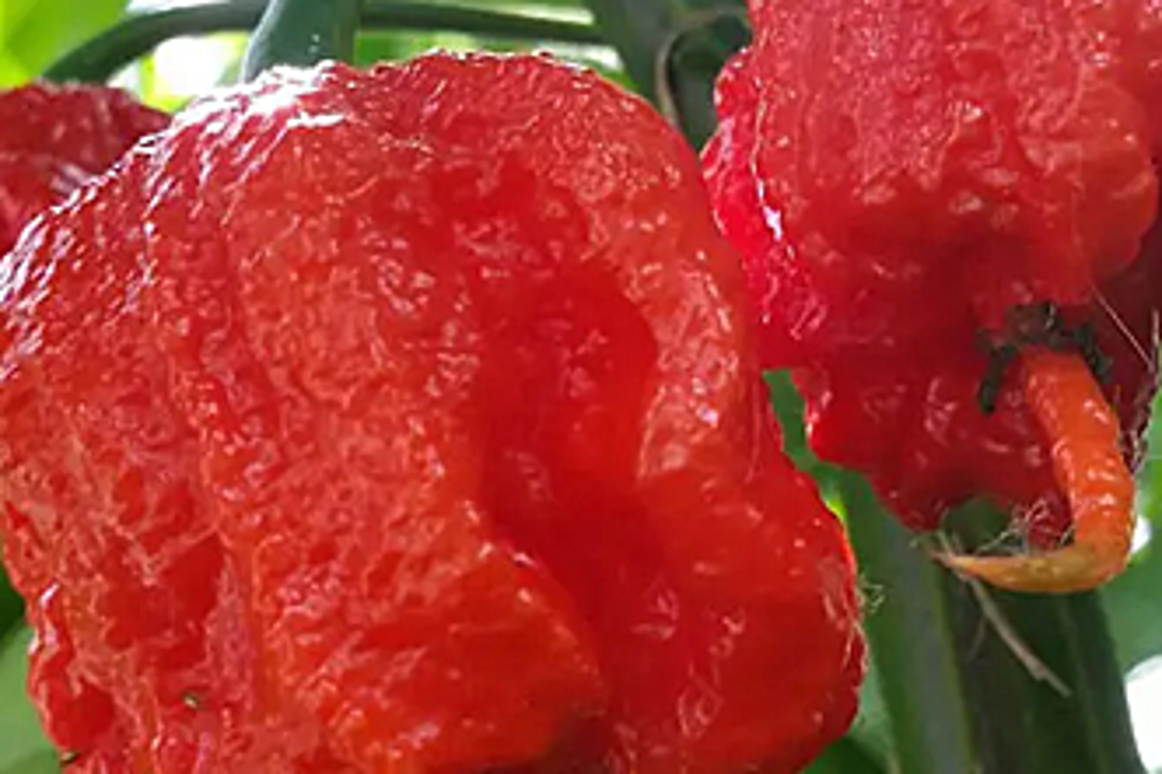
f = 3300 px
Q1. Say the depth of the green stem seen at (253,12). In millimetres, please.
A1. 172

